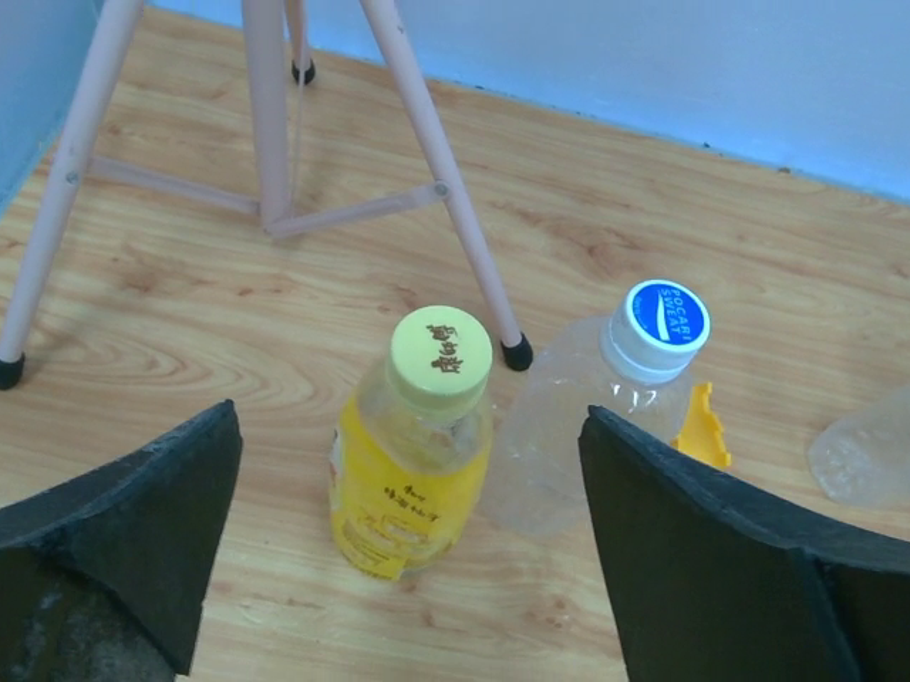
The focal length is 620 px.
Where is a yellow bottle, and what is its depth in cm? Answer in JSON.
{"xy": [407, 483], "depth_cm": 21.1}
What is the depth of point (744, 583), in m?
0.079
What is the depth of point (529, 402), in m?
0.263
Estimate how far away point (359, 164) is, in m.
0.497
